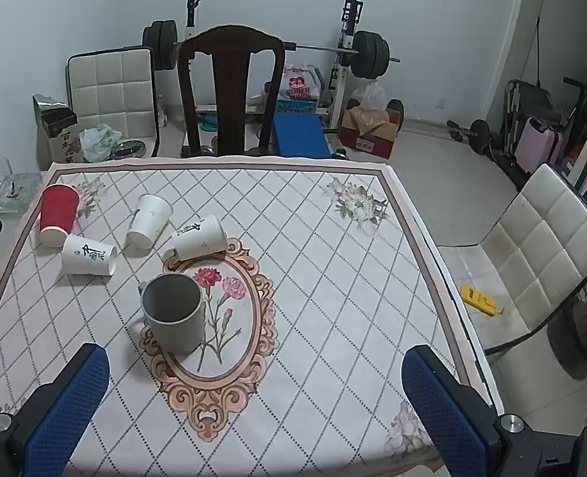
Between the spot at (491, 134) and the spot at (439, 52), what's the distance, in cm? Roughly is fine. 86 centimeters
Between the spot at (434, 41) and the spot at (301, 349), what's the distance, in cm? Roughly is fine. 265 centimeters
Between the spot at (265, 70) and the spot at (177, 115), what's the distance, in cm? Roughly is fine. 72 centimeters
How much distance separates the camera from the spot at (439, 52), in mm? 2331 millimeters
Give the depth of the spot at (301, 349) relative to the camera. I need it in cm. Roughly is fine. 52 centimeters
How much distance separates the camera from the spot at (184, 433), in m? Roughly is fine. 0.40 meters
